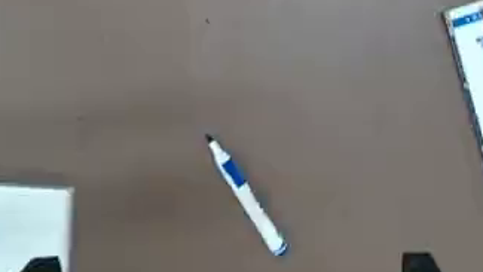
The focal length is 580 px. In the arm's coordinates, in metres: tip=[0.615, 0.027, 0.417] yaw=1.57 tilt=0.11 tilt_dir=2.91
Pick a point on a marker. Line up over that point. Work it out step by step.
Marker: at (229, 171)
Where the gripper would land: (252, 107)
Error right in the image ≈ -0.022 m
Error up in the image ≈ -0.061 m
Image right, in the arm's axes = (cos(yaw), sin(yaw)) = (cos(1.57), sin(1.57)) = (0.001, 1.000)
Image up, in the arm's axes = (-sin(yaw), cos(yaw)) = (-1.000, 0.001)
Move = error right · image right + error up · image up = -0.022 · (0.001, 1.000) + (-0.061) · (-1.000, 0.001) = (0.061, -0.022) m
New position = tip + move = (0.615, 0.027) + (0.061, -0.022) = (0.676, 0.005) m
Distance to move = √(0.061² + (-0.022)²) = 0.065 m
Already lined up (within 0.02 m)? 0.065 ≥ 0.02, so no
